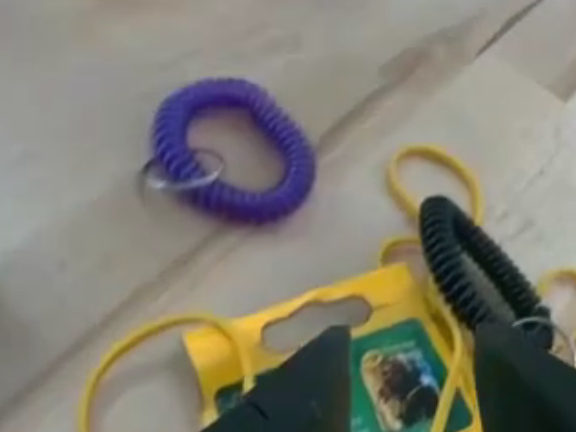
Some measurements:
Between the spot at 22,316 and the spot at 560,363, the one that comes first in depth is the spot at 560,363.
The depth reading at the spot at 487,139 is 227 mm.
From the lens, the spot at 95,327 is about 156 mm away.
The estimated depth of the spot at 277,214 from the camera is 181 mm.
